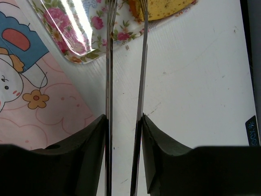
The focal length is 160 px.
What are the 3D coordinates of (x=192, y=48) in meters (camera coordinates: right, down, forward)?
(0.103, -0.087, 0.265)

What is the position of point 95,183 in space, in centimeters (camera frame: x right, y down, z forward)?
(-2.2, 5.2, 10.0)

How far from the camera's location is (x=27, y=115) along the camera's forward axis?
0.664 feet

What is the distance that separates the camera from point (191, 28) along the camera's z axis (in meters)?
0.25

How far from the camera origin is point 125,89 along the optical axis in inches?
9.55

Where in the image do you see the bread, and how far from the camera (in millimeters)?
(167,7), 203 millimeters

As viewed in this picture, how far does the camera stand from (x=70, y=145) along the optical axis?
0.253ft

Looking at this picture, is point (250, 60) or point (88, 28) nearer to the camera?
point (88, 28)

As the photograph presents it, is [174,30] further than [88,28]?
Yes

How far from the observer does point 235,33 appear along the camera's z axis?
0.29 meters

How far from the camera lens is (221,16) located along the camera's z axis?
0.878ft

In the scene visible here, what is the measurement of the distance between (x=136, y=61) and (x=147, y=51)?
0.02m

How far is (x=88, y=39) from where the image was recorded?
0.667ft

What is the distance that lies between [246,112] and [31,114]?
0.42 m

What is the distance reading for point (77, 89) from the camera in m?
0.22

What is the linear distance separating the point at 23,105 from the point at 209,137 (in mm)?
343

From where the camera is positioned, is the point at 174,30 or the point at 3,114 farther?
the point at 174,30

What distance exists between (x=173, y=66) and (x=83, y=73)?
0.471 feet
